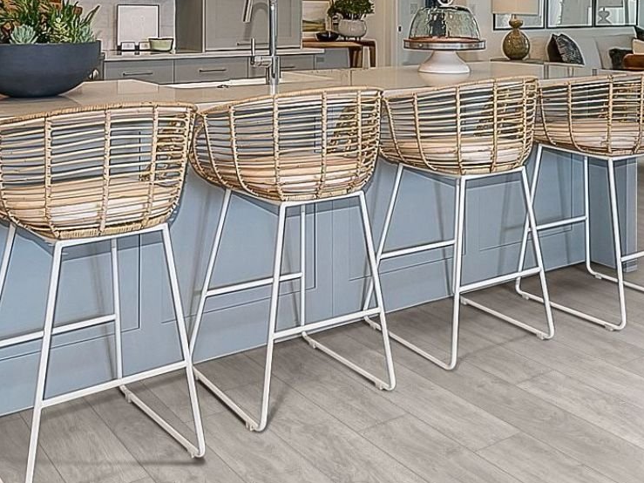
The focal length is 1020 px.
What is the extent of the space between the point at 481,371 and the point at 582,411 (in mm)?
394

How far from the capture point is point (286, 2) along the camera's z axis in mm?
6322

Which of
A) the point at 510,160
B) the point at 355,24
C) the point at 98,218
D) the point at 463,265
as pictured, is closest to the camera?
the point at 98,218

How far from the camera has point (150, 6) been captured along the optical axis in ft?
19.6

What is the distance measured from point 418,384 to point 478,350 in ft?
1.21

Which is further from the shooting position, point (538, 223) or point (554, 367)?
point (538, 223)

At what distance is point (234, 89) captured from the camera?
301 cm

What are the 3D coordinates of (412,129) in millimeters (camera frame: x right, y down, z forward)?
(288, -354, 3232)

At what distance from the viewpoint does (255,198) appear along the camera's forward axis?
2572 mm

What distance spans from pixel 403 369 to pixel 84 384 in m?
0.90

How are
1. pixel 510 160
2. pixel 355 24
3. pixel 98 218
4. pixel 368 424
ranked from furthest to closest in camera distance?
1. pixel 355 24
2. pixel 510 160
3. pixel 368 424
4. pixel 98 218

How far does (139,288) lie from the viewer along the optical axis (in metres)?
2.73

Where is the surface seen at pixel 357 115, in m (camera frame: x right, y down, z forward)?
(0.09, -0.32, 2.63)

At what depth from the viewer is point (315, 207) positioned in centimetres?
305

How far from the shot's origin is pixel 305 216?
10.0ft

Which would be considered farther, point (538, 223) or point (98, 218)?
point (538, 223)

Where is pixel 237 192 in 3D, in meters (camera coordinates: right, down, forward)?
(-0.21, -0.12, 2.58)

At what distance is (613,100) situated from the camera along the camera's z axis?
11.2ft

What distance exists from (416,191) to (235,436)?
4.06 feet

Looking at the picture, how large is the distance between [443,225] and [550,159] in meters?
0.63

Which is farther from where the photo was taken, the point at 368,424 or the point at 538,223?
the point at 538,223

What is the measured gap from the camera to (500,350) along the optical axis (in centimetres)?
312

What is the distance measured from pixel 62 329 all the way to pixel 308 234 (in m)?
0.98
